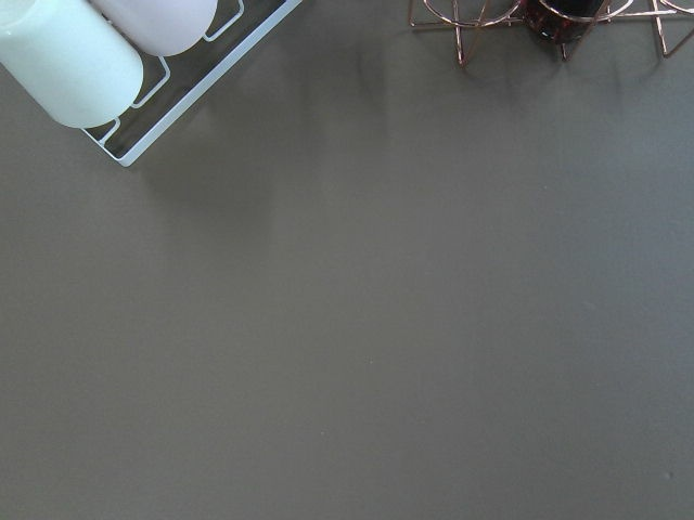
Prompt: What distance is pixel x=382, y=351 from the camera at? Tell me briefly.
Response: 15.6 inches, roughly.

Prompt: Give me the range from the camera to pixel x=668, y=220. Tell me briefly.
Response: Approximately 16.1 inches.

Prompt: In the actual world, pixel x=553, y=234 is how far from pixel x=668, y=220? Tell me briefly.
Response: I'd say 3.7 inches.

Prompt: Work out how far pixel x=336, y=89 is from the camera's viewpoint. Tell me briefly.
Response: Close to 17.2 inches.

